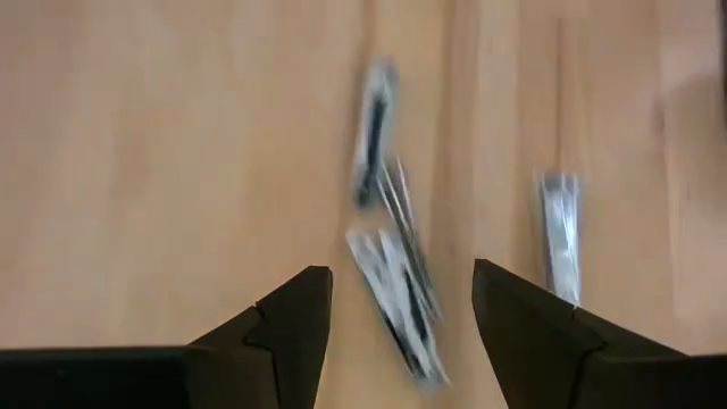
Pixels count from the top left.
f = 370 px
[request] How far should the end effector advance along its axis to be level with the silver nail clipper at 392,278? Measure in centimetres.
[reply] 6.5 cm
[request] camera view, up or down, to get the fingers pointed at the silver nail clipper at 392,278
[reply] down
